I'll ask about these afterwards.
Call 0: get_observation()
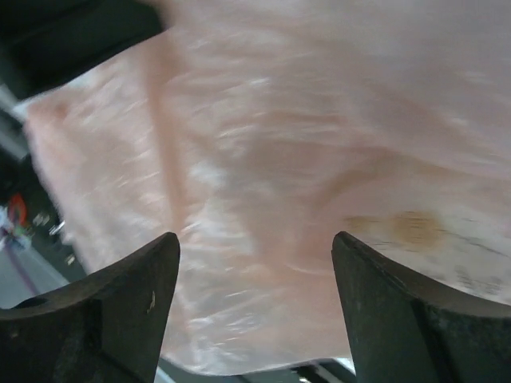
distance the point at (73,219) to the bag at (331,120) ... 0.291 metres
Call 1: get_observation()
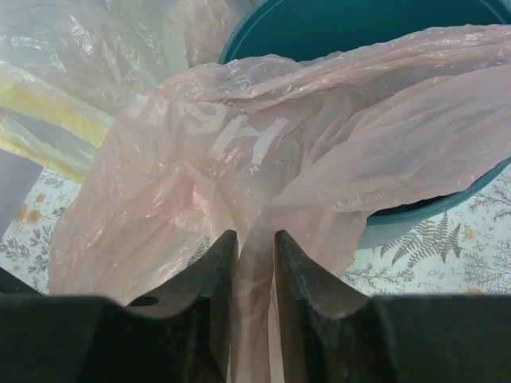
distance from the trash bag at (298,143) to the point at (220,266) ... 0.139 metres
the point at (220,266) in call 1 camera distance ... 0.102 metres
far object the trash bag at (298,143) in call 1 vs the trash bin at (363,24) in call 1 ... the trash bin
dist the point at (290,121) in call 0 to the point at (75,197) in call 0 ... 0.248 metres
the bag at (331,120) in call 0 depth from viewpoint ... 0.200 metres
